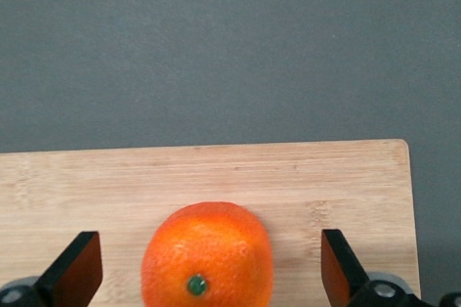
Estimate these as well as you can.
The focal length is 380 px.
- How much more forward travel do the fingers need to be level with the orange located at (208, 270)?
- 0.3 in along the approach axis.
